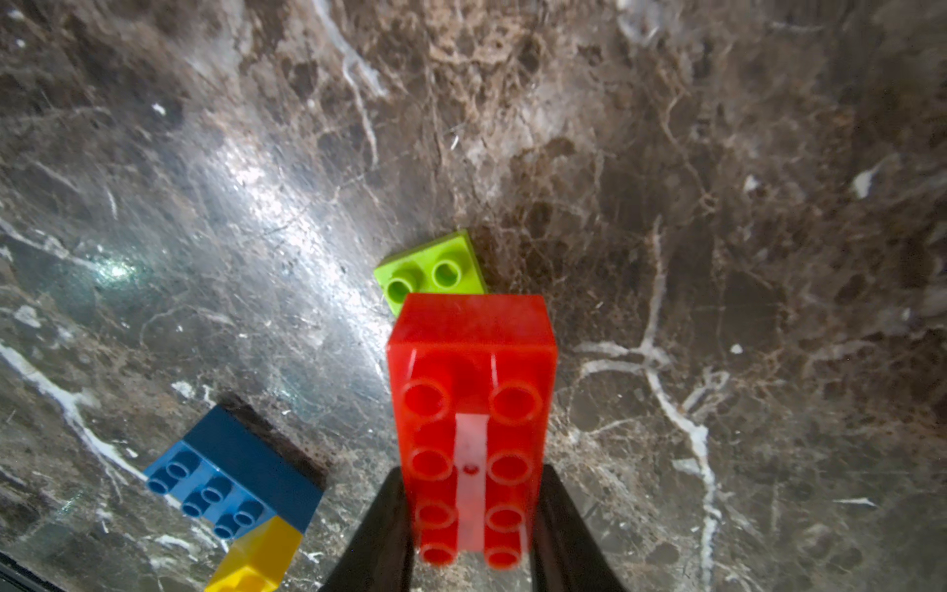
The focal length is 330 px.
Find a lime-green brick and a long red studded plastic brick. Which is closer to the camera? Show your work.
Lime-green brick: at (439, 268), depth: about 10.6 cm
Long red studded plastic brick: at (471, 348), depth: about 6.2 cm
Comparison: 6.2 < 10.6
Closer to the camera: long red studded plastic brick
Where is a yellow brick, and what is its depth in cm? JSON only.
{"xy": [254, 566], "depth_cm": 12.9}
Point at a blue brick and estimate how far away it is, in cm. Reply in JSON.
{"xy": [235, 484], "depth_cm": 13.8}
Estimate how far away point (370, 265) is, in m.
0.116
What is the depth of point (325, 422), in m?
0.147
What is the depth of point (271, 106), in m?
0.098
